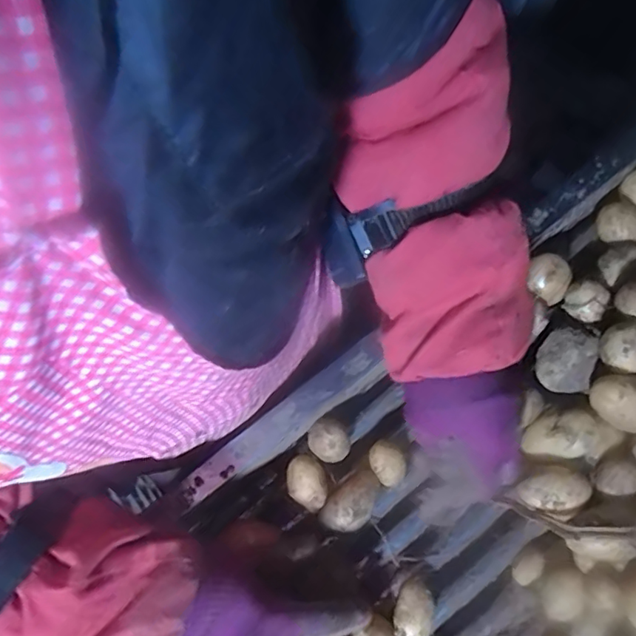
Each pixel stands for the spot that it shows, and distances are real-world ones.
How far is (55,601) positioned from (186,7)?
0.31 m

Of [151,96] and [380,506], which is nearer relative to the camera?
[151,96]

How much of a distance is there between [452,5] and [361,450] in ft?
1.07

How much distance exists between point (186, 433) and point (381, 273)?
0.17 meters

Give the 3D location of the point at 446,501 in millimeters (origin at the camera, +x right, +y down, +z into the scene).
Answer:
(102, 146, 426)

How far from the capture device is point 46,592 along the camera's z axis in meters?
0.29

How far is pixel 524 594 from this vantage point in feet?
1.40

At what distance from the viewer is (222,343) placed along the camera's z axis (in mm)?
221

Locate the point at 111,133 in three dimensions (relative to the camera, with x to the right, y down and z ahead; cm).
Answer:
(-5.4, -4.8, 13.9)

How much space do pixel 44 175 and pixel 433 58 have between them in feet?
0.76

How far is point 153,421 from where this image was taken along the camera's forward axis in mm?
283

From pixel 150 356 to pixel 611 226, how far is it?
447mm

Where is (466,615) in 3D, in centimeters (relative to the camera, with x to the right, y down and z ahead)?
(12.0, 24.0, 43.3)

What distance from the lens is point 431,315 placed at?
14.08 inches

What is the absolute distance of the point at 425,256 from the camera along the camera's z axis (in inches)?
13.72

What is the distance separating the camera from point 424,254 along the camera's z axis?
13.71 inches

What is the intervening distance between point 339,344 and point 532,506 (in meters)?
0.30

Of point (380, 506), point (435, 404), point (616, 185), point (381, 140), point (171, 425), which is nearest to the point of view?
point (171, 425)

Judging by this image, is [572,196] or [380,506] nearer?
[380,506]

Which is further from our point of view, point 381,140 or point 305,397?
point 305,397

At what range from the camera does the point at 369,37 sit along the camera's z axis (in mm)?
236

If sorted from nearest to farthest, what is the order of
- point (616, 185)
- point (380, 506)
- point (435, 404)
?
point (435, 404)
point (380, 506)
point (616, 185)

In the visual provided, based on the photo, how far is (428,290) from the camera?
1.166ft
